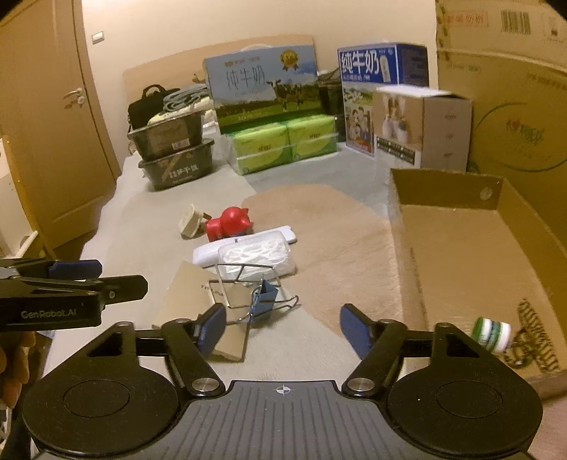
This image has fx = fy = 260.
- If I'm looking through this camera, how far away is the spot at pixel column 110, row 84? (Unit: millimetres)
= 1179
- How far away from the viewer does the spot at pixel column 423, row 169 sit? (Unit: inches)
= 13.6
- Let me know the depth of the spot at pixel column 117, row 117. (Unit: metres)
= 1.312
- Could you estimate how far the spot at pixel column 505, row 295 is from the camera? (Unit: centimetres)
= 21.8
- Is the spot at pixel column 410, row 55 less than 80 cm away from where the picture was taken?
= yes
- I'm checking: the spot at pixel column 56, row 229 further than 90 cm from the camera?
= yes
